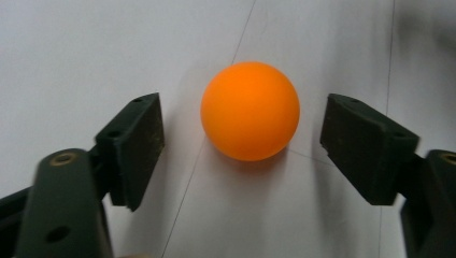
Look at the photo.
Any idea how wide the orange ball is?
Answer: 37 mm
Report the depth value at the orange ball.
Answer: 79 mm
